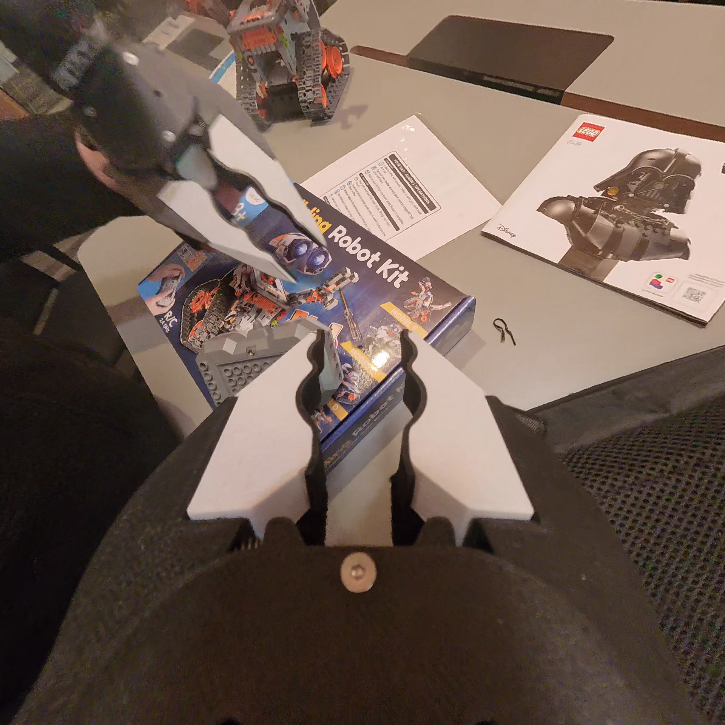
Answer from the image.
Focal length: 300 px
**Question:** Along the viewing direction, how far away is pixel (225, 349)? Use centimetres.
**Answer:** 21.6 cm

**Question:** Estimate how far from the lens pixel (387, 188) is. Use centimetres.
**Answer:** 38.3 cm

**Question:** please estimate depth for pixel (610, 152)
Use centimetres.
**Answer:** 30.6 cm

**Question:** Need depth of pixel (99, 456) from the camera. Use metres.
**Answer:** 0.254 m

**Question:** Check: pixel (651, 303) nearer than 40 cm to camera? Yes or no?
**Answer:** yes

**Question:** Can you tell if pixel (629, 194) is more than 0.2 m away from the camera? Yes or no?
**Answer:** yes

